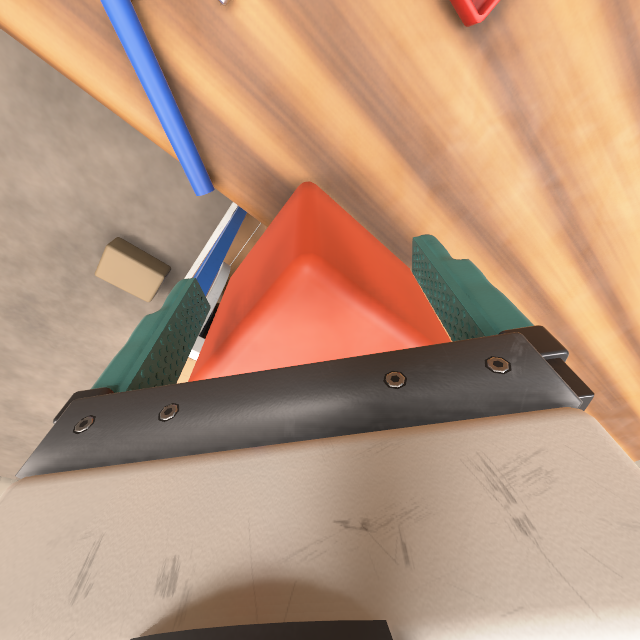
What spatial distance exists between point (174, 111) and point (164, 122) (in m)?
0.010

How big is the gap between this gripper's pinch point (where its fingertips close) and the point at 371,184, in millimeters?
140

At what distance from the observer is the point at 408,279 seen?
24.1 cm

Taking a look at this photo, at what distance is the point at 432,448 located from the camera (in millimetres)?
47

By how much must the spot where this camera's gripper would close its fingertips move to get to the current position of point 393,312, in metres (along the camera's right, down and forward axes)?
(0.047, 0.020, 0.001)

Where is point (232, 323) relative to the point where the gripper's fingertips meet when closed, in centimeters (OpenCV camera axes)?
(-4.2, 2.6, 1.4)

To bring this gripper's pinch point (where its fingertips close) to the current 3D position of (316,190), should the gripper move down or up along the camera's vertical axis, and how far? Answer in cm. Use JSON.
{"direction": "up", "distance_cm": 7.5}

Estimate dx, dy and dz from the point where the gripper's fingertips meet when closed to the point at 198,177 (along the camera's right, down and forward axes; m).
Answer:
(-0.086, -0.086, 0.071)

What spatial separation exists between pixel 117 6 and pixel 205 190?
10.3 centimetres

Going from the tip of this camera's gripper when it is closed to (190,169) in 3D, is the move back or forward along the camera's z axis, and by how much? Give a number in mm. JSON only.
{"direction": "forward", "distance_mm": 67}

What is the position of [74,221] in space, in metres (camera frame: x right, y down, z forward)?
(-0.927, -0.372, 1.084)

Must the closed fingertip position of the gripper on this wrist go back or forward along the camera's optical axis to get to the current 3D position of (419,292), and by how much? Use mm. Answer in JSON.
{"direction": "forward", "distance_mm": 87}

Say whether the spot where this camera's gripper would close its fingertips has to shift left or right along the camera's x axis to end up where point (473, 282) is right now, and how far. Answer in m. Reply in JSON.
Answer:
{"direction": "right", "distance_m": 0.062}

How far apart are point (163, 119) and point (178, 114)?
0.011 m

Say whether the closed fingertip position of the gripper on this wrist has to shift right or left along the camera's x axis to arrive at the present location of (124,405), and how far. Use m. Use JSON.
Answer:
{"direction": "left", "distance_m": 0.039}

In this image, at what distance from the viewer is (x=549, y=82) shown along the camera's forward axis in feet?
0.673

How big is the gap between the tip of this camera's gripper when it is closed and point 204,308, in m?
0.056

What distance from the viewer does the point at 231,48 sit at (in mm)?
189

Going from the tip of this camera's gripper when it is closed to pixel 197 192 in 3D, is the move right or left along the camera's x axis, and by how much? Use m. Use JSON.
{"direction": "left", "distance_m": 0.090}

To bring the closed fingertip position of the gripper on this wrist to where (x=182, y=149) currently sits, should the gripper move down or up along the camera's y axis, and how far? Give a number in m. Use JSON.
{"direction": "up", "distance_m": 0.101}
